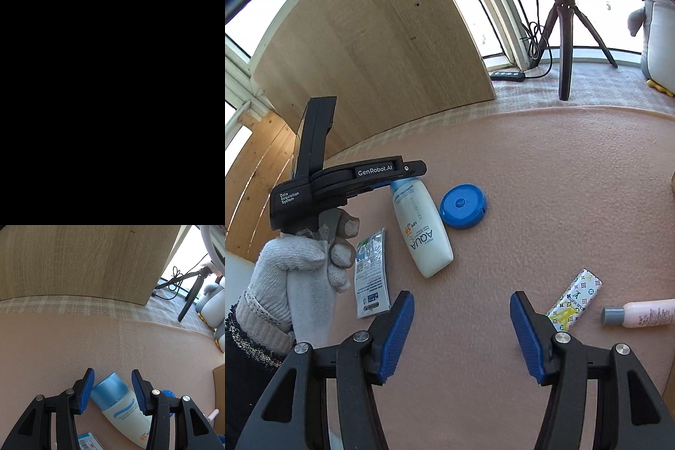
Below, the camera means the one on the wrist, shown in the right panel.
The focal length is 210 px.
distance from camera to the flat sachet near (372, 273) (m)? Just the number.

0.239

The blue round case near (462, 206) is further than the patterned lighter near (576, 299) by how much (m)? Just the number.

0.084

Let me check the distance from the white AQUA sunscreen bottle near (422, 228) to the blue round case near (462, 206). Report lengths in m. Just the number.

0.047

